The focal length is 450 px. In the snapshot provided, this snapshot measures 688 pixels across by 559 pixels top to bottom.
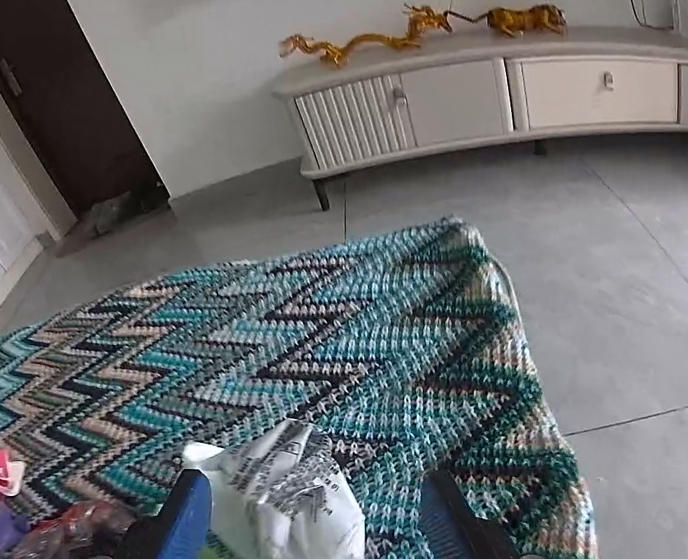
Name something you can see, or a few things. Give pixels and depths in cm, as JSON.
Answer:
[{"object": "white wrapper", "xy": [302, 507], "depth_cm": 11.8}]

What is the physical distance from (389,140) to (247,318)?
1077 mm

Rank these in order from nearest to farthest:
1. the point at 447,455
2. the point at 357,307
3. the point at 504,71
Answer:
the point at 447,455
the point at 357,307
the point at 504,71

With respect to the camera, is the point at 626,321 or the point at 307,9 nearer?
the point at 626,321

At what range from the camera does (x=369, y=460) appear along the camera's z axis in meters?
0.17

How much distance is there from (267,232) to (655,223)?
1127mm

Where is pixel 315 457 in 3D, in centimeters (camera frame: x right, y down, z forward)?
(-0.9, 5.8, 13.8)

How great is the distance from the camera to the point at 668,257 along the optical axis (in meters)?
0.86

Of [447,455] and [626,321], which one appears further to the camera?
[626,321]

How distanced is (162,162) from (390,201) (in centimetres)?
90.6

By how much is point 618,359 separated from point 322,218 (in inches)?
35.71

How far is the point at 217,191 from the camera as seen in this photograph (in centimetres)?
165.8

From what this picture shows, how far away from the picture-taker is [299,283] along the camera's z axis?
10.98 inches

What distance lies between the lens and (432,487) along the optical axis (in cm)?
10.2

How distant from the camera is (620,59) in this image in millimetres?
1016

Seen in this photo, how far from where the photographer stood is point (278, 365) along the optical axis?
0.23m

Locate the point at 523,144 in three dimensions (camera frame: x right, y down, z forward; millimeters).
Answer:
(613, -487, 1412)

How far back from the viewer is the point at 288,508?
4.58 inches
